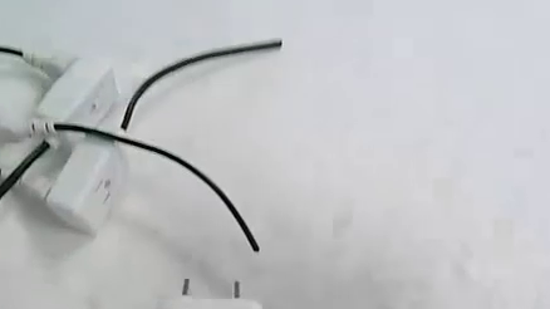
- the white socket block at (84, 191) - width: 3.2 centimetres
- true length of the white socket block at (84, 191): 4.5 centimetres
